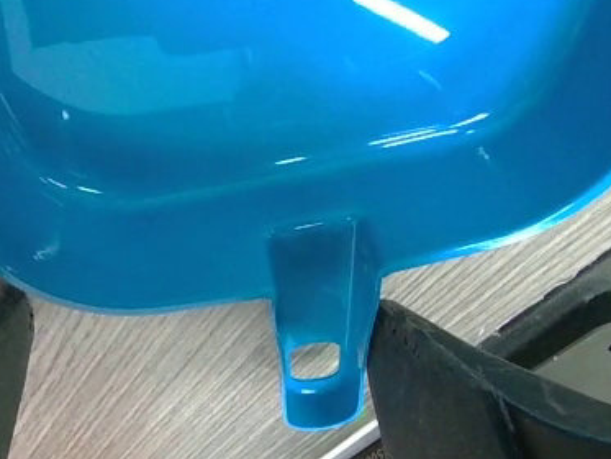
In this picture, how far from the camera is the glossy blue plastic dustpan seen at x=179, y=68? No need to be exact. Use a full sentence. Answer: The camera's distance to the glossy blue plastic dustpan seen at x=179, y=68 comes out to 0.11 m.
